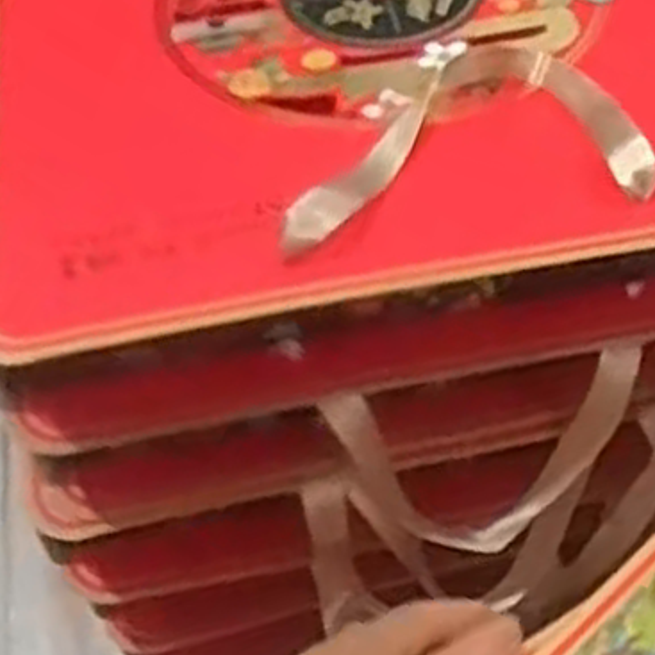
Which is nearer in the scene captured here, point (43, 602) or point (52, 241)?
point (52, 241)

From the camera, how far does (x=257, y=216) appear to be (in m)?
0.60

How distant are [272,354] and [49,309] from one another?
0.10 metres

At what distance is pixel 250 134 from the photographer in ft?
2.12

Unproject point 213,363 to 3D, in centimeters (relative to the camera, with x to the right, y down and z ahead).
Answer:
(-5.2, 1.6, 61.6)

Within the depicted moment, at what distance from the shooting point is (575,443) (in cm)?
63.6

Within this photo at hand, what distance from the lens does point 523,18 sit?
2.227ft

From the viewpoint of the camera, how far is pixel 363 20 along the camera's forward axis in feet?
2.28

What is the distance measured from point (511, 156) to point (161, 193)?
0.538ft

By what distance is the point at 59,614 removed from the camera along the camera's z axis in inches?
31.44

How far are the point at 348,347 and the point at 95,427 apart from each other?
0.397 feet

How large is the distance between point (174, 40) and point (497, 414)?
259 mm

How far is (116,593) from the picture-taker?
69.8cm

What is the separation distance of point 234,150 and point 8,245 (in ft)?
0.37

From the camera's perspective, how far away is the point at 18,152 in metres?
0.65

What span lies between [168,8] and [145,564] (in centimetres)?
29.6

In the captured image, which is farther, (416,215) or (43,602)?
(43,602)

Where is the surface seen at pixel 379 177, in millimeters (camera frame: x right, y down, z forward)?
(24, -69, 603)

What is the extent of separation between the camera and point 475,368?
0.63 metres

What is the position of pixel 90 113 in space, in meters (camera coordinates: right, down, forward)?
(-0.115, -0.105, 0.658)
